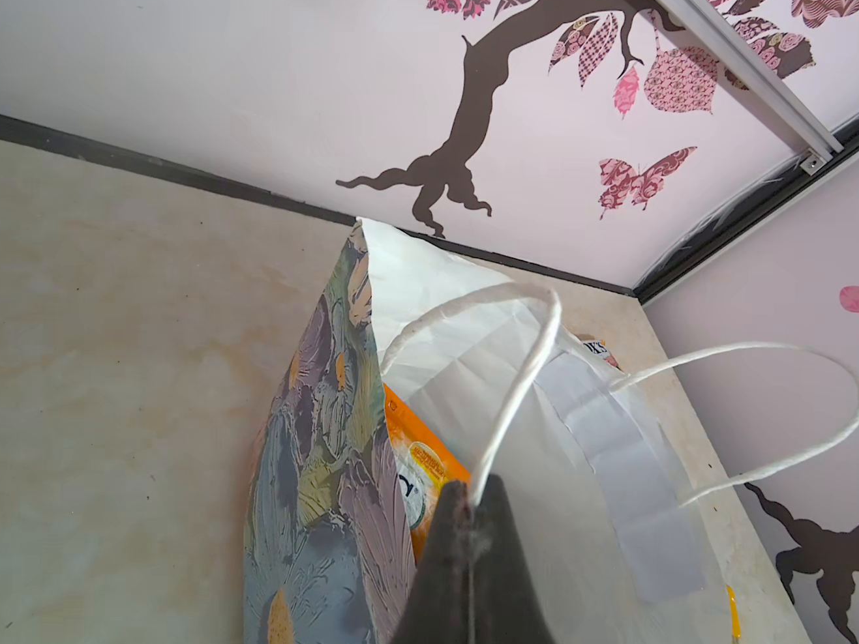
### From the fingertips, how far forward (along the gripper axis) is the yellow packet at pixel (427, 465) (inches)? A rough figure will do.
5 inches

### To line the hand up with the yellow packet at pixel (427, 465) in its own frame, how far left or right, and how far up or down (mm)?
24 millimetres to the left, then 141 millimetres down

